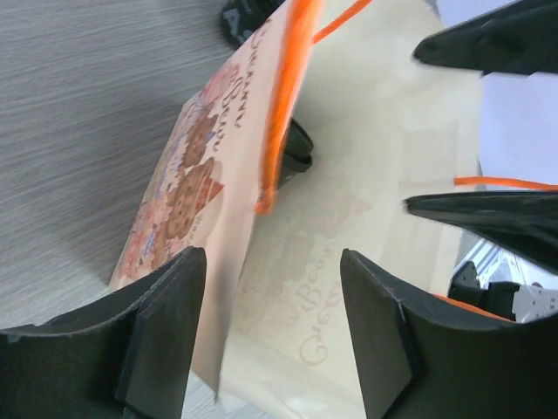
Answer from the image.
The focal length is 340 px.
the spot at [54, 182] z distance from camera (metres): 0.310
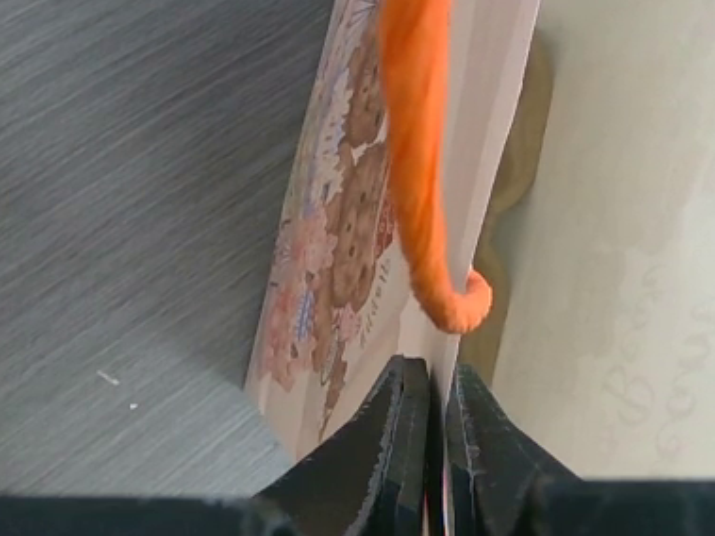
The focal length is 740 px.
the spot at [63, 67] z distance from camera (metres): 0.355
